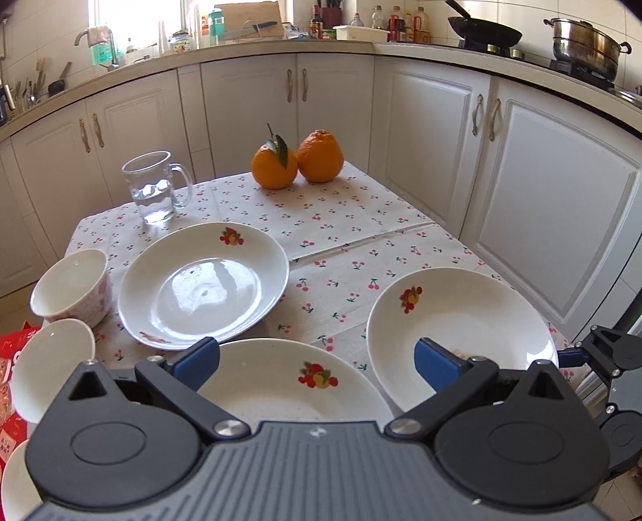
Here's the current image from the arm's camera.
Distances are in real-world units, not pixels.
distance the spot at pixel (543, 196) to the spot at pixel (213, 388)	91.5 cm
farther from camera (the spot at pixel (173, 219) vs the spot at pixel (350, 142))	The spot at pixel (350, 142)
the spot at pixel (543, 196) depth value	66.6 cm
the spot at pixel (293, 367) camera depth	21.9 cm
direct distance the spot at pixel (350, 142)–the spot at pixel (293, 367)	130.3 cm
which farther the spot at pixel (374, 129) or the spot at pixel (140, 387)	The spot at pixel (374, 129)
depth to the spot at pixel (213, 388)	20.4 cm
